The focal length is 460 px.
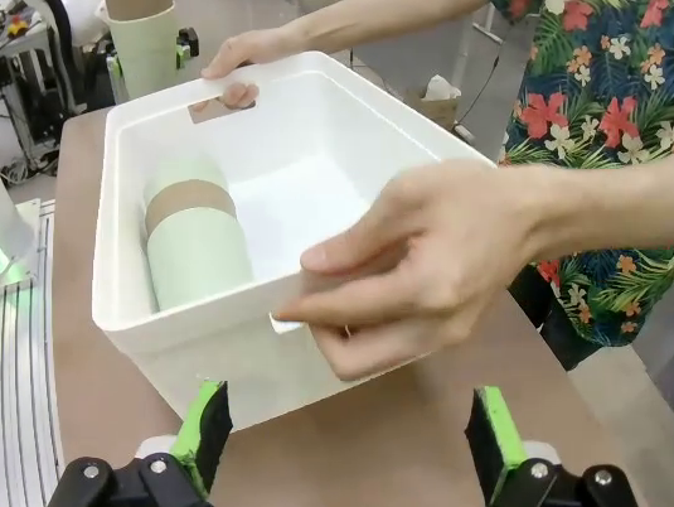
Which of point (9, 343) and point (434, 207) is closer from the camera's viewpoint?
point (434, 207)

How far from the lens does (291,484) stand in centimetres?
41.4

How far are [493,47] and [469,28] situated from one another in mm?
1795

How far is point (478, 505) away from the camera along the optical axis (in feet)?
1.328

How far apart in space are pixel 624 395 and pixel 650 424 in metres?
0.169

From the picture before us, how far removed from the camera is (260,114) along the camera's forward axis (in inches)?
19.93

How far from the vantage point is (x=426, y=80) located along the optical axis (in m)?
2.904

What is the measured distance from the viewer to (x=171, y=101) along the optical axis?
458 mm

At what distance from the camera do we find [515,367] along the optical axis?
52.0 centimetres

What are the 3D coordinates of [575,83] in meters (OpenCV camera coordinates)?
(0.292, -0.206, 0.472)

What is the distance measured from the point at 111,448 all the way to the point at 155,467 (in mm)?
418

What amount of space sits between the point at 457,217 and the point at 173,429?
0.396m

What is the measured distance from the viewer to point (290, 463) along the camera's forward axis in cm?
43.0

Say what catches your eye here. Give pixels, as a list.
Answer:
- basket [158, 341]

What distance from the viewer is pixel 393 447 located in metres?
0.448

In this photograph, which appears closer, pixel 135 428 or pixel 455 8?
pixel 135 428

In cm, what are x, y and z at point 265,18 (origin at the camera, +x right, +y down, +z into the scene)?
(-63.3, -212.4, 366.1)

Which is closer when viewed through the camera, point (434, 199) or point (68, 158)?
point (434, 199)
